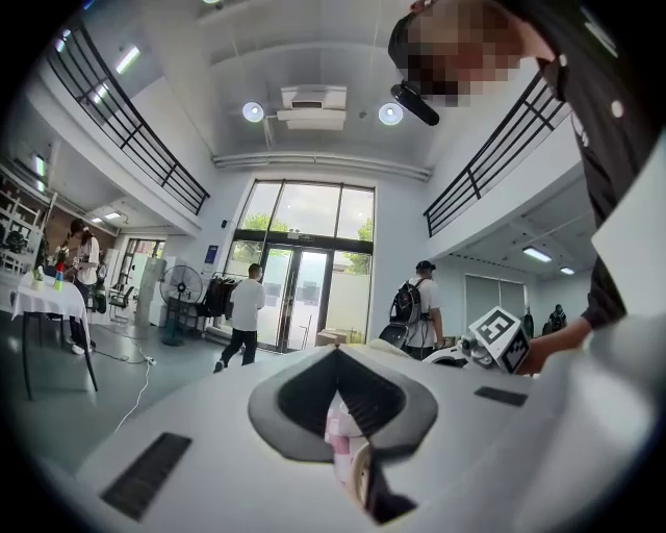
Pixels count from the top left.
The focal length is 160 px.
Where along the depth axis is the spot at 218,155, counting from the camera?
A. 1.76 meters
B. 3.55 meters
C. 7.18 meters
B
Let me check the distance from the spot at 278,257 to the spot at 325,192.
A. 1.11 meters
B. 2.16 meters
B
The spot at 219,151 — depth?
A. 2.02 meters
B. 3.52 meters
B
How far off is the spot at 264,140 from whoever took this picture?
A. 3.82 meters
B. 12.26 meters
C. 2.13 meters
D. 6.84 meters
A
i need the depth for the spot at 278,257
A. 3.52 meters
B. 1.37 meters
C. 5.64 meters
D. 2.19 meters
A
